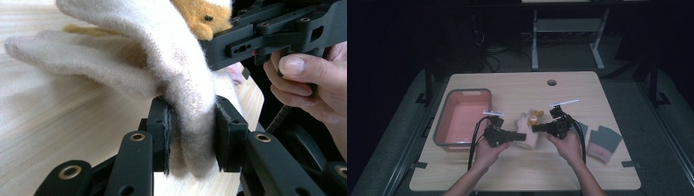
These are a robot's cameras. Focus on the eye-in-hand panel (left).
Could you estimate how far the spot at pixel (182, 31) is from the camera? about 9.0 centimetres
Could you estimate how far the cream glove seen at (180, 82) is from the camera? about 8.7 centimetres
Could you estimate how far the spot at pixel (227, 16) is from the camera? about 12.1 centimetres
